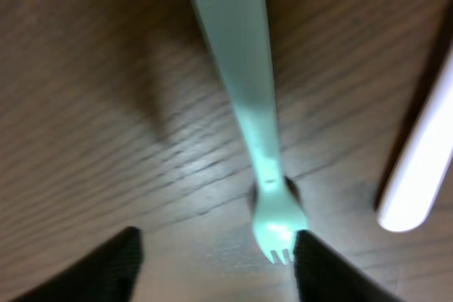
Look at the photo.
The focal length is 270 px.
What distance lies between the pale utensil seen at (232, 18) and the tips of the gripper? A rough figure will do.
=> Around 3 inches.
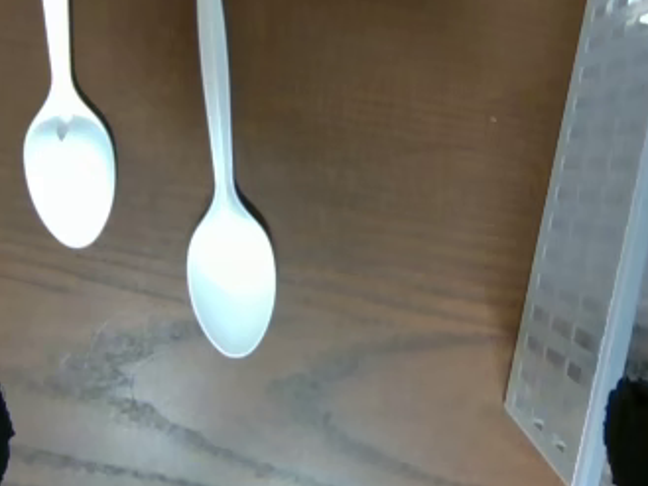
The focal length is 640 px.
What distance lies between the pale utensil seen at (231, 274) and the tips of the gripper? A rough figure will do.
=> Around 7 inches.
